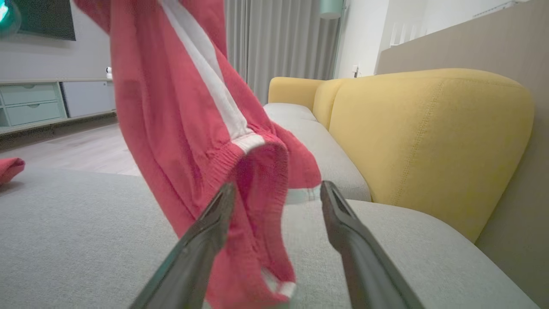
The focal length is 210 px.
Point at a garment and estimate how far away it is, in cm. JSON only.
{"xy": [204, 140], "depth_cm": 14.6}
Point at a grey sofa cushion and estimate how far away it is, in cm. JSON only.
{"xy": [340, 172], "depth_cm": 67.5}
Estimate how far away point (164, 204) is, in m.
0.159
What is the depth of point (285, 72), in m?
3.492
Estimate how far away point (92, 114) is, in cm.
216.5
